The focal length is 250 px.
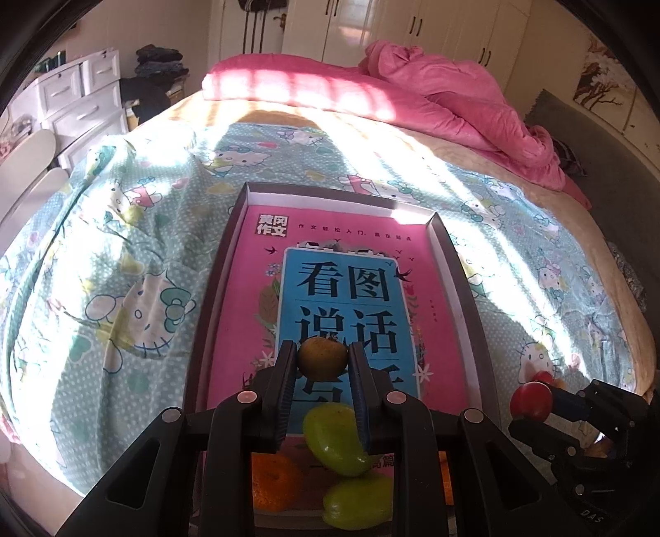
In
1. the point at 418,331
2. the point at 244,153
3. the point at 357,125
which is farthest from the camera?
the point at 357,125

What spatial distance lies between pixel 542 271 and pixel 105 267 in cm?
60.8

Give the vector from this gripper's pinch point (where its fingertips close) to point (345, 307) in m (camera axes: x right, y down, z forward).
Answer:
(0.017, -0.015, 0.080)

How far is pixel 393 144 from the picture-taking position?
46.1 centimetres

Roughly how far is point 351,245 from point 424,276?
82mm

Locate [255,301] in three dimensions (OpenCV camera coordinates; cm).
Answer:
(-5.6, 1.5, 20.0)

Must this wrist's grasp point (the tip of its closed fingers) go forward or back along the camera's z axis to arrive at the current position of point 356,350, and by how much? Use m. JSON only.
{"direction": "back", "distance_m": 0.020}

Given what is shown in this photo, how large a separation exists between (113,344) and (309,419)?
0.163 meters

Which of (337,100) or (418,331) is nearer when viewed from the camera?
(418,331)

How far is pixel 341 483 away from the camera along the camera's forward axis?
11.4 centimetres

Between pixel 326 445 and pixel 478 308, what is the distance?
8.60 inches

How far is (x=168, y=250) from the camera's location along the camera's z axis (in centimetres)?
21.5

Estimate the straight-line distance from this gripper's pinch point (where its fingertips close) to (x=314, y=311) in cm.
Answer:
7.5

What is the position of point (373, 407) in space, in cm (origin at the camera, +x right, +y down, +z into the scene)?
(1.6, 4.1, 7.5)

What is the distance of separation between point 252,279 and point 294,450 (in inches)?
5.50

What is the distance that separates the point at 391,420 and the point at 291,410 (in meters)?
0.106

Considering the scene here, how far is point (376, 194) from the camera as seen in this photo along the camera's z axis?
333 mm

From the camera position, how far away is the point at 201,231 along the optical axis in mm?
226

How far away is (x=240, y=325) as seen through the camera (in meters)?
0.186

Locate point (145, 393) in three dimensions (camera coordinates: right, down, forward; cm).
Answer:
(-12.9, 8.0, 13.7)

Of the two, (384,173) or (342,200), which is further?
(384,173)

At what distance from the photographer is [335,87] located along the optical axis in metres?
0.537

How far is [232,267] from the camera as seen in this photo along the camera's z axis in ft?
0.698

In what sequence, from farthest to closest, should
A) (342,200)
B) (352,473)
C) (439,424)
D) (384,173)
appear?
(384,173), (342,200), (352,473), (439,424)

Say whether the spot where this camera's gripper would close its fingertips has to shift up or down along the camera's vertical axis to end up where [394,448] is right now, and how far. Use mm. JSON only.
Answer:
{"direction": "down", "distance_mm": 17}

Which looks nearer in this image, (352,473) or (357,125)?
(352,473)

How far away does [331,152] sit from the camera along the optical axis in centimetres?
37.9
